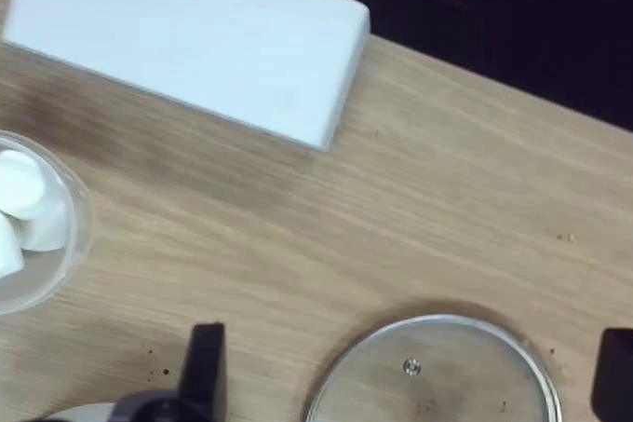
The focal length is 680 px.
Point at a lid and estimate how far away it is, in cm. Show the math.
Location: (439, 374)
Opposite edges: (307, 413), (557, 402)
Apparent span = sqrt((557 - 307)**2 + (413 - 402)**2) = 250 px
Real span ~ 16.6 cm
Distance from the camera = focal length * real span / apparent span = 680 * 16.6 / 250 = 45.2 cm
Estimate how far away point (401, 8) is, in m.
1.152
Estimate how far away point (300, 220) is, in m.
0.414
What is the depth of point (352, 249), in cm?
42.1
